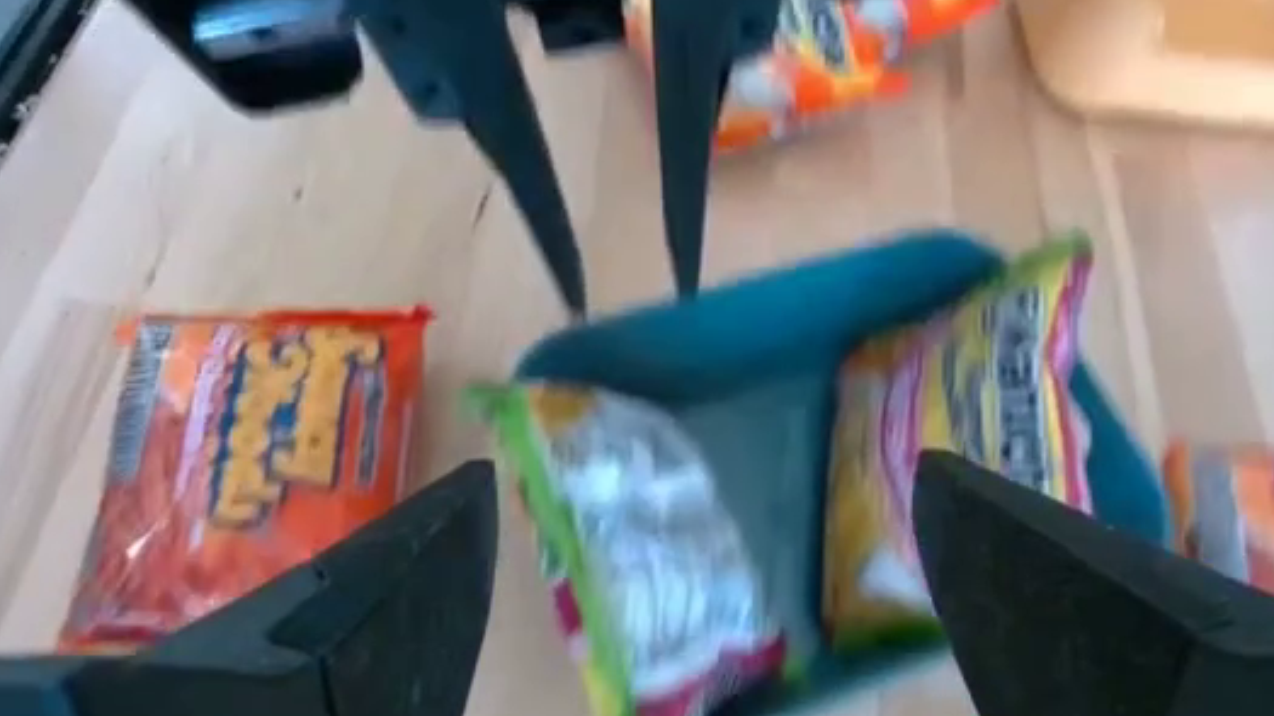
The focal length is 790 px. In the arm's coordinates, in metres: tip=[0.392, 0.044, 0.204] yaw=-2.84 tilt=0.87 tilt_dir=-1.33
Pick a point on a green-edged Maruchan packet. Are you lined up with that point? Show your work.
Green-edged Maruchan packet: pixel (967, 433)
Going straight down, the gripper lands at: (634, 646)
Error right in the image ≈ 0.111 m
Error up in the image ≈ 0.072 m
Image right, in the arm's axes = (cos(yaw), sin(yaw)) = (cos(-2.84), sin(-2.84)) = (-0.955, -0.297)
Image up, in the arm's axes = (-sin(yaw), cos(yaw)) = (0.297, -0.955)
Move = error right × image right + error up × image up = 0.111 × (-0.955, -0.297) + 0.072 × (0.297, -0.955) = (-0.085, -0.102) m
Target = tip + move = (0.392, 0.044) + (-0.085, -0.102) = (0.307, -0.058) m
Distance to move = √((-0.085)² + (-0.102)²) = 0.133 m
Lined up (within 0.02 m)? 0.133 ≥ 0.02, so no
